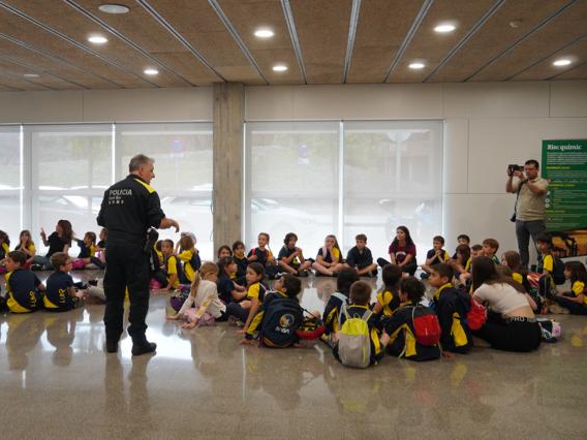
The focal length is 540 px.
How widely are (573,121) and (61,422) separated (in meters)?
9.98

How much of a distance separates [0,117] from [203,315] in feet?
27.3

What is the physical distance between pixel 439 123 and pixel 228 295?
624cm

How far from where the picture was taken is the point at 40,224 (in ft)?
37.5

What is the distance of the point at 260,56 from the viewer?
824 cm

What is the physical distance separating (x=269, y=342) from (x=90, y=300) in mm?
3179

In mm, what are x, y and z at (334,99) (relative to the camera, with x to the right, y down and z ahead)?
(798, -2352, 10480)

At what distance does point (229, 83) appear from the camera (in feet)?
33.9

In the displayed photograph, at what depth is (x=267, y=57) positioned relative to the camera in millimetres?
8292

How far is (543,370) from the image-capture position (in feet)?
13.7

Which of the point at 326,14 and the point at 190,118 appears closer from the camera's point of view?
the point at 326,14

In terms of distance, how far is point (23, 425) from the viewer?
3.11m

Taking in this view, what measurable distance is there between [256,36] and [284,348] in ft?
14.2

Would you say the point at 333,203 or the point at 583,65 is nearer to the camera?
the point at 583,65

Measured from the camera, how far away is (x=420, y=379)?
395 cm

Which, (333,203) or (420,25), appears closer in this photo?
(420,25)

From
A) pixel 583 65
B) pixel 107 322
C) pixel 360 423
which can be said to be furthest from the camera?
pixel 583 65

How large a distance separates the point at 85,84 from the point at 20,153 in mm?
2379

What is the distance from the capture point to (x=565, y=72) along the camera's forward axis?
9332 mm

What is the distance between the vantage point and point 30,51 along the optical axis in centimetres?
799

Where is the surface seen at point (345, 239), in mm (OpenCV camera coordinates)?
(1048, 384, 10767)

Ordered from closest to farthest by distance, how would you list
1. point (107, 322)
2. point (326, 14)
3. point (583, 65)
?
point (107, 322), point (326, 14), point (583, 65)

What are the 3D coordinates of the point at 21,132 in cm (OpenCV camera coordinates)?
(-578, -185, 1142)
